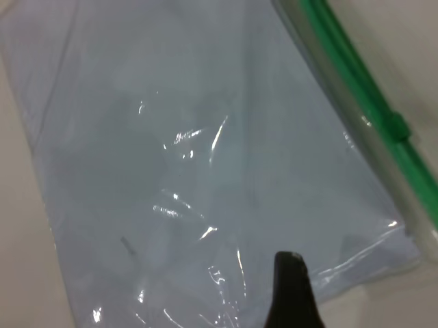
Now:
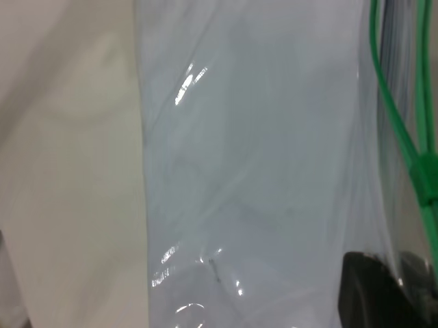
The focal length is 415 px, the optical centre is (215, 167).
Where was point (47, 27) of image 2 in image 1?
out of view
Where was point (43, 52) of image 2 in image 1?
out of view
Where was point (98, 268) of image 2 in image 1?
[24, 314]
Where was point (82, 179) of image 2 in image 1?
out of view
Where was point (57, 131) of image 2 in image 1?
out of view
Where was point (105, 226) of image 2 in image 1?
[17, 274]
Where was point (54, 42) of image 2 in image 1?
out of view
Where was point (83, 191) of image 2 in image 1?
out of view
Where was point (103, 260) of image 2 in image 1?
[26, 305]
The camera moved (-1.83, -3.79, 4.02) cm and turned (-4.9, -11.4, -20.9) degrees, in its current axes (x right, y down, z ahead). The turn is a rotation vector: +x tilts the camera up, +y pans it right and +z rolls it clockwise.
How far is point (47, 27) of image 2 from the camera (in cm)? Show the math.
Same point in image 1: out of view, so can't triangulate
Depth ≈ 44.3 cm
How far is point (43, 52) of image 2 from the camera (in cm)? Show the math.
Same point in image 1: out of view, so can't triangulate
Depth ≈ 43.7 cm
